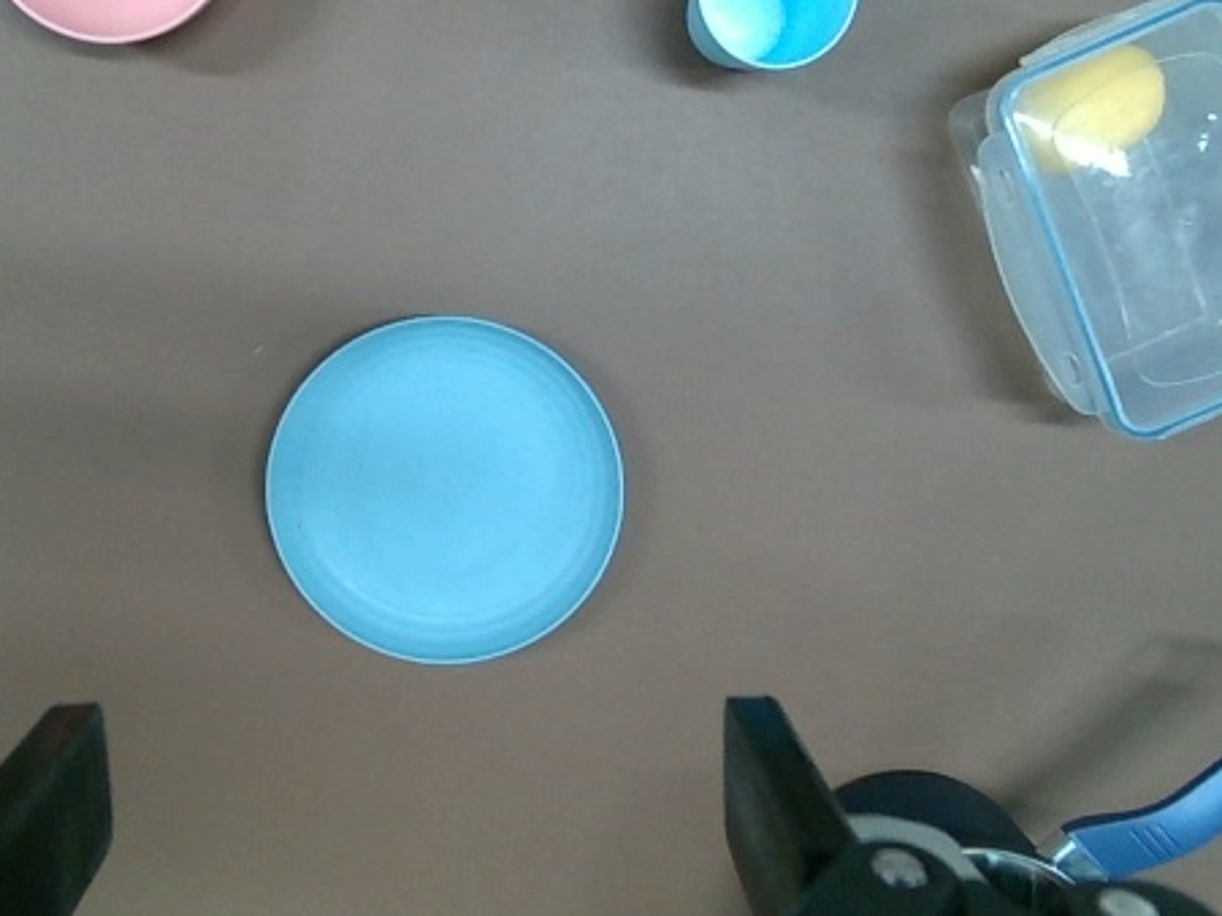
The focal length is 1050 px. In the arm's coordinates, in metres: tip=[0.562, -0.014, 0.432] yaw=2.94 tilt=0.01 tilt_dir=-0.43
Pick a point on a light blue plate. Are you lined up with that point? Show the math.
Light blue plate: pixel (443, 470)
Going straight down, the gripper lands at: (473, 351)
Offset right in the picture ≈ -0.019 m
Offset up in the picture ≈ -0.068 m
Picture right, in the arm's axes = (cos(yaw), sin(yaw)) = (cos(2.94), sin(2.94)) = (-0.980, 0.200)
Picture up, in the arm's axes = (-sin(yaw), cos(yaw)) = (-0.200, -0.980)
Move = offset right · picture right + offset up · picture up = -0.019 · (-0.980, 0.200) + (-0.068) · (-0.200, -0.980) = (0.032, 0.063) m
Target = tip + move = (0.562, -0.014) + (0.032, 0.063) = (0.594, 0.049) m
Length of the move = √(0.032² + 0.063²) = 0.071 m
Lined up (within 0.02 m)? 0.071 ≥ 0.02, so no
